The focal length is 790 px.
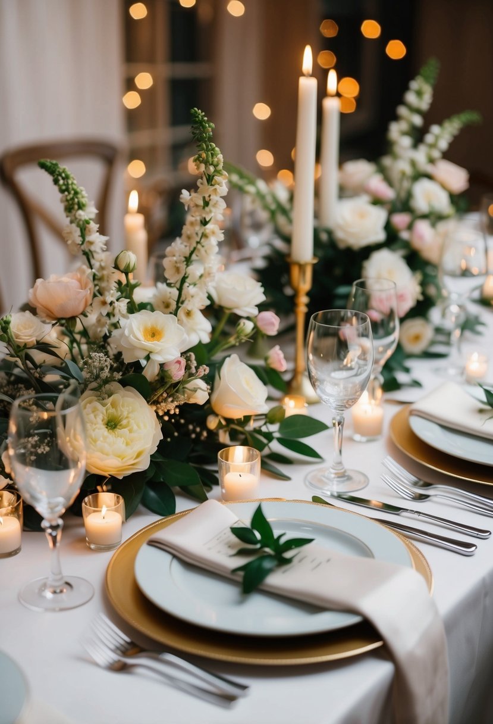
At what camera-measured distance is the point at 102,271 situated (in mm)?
1036

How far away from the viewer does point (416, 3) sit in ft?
15.0

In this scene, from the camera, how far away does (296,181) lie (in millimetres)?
1296

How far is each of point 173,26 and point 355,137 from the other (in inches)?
62.9

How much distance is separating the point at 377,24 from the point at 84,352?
4304 mm

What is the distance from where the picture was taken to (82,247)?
3.40 feet

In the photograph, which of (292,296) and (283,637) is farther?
(292,296)

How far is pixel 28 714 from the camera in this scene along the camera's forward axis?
0.67 metres

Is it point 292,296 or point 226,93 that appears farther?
point 226,93

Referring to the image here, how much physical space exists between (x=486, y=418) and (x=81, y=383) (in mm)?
598

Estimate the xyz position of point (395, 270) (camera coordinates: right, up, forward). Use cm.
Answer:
(29, 18, 154)

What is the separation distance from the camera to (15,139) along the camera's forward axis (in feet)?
10.2

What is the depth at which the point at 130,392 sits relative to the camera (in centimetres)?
98

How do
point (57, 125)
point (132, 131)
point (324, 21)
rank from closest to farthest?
point (57, 125)
point (132, 131)
point (324, 21)

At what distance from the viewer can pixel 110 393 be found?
0.98 m

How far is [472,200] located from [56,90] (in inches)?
90.9

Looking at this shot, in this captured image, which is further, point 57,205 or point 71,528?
point 57,205

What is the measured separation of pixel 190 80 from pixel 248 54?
1.21ft

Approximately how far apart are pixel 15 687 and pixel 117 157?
7.63ft

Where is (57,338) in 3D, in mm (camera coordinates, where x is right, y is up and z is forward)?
(-278, 35, 1168)

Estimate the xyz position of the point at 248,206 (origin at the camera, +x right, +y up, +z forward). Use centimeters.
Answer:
(0, 39, 199)

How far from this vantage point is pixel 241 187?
1.67m

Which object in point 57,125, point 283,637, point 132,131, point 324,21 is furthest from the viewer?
point 324,21
